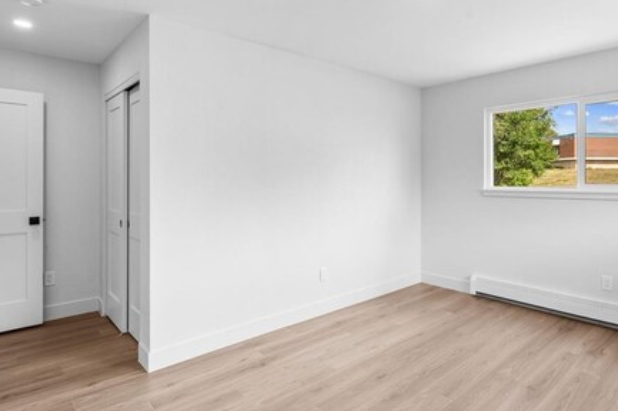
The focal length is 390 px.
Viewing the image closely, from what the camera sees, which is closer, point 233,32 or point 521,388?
point 521,388

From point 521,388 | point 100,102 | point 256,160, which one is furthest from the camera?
point 100,102

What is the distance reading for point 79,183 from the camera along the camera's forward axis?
13.4 feet

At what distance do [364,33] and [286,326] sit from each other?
260 centimetres

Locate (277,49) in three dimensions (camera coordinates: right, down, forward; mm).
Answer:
(-259, -1388, 3386)

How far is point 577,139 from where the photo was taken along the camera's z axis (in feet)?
11.2

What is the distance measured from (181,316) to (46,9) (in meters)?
2.31

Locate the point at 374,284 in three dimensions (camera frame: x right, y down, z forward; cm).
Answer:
(76, 88, 432)

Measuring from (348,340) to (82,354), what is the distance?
2021 millimetres

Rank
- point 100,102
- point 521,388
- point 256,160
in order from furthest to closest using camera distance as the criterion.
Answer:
point 100,102 → point 256,160 → point 521,388

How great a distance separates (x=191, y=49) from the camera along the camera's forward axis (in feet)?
9.62

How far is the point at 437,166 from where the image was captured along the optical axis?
458cm

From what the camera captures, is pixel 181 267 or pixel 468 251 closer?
pixel 181 267

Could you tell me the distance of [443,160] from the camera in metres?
4.51

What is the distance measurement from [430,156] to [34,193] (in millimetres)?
4071

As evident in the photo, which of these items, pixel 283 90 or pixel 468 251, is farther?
pixel 468 251

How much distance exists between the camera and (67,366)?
9.90ft

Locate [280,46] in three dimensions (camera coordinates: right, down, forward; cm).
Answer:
(-23, -139, 332)

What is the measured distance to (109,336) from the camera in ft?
11.7

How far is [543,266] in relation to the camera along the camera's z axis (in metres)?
3.65

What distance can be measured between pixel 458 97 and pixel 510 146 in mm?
821

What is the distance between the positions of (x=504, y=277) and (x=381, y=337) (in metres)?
1.66

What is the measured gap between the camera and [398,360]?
9.37ft
